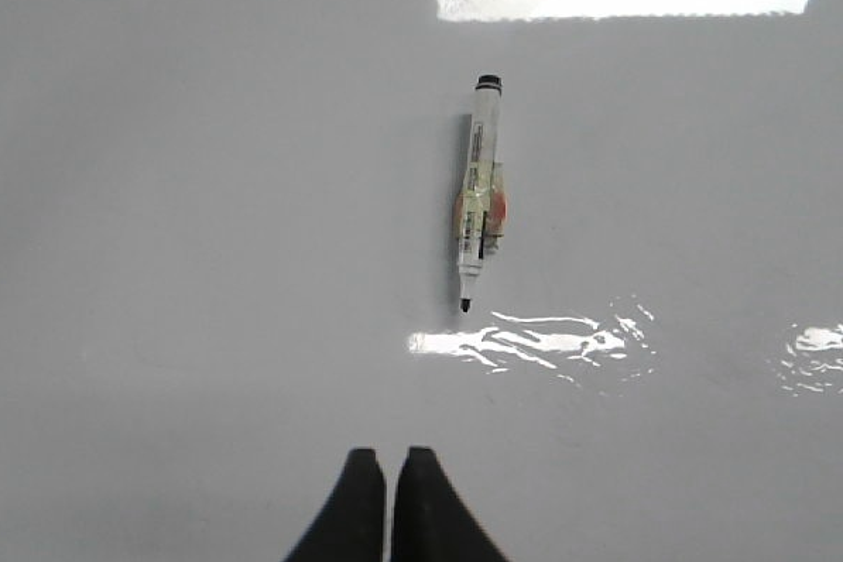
Distance of the whiteboard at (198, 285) from the gripper fingertips, in centimeters? Reply in plain English.
The whiteboard sits 31.3 cm from the gripper's fingertips.
The marker: left or right of the hand? Reply in plain English.
Relative to the gripper, the marker is on the right.
Estimate depth: the marker. [centimeters] Reply in plain English.
The distance between the lens and the marker is 39.3 cm.
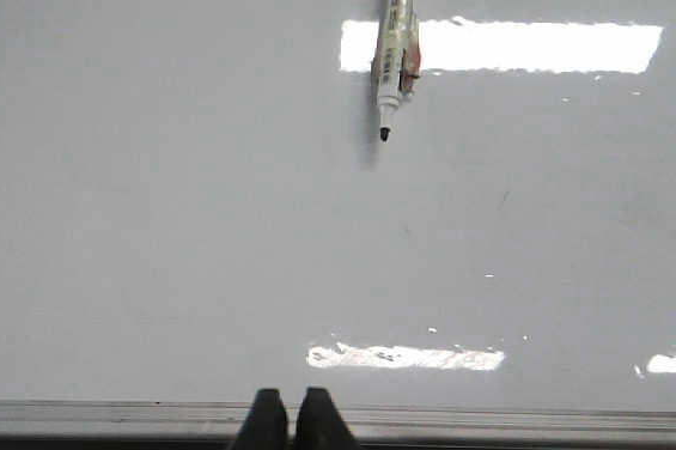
Distance of the marker from the gripper fingertips, in centimeters? Reply in plain English.
The marker sits 29.8 cm from the gripper's fingertips.
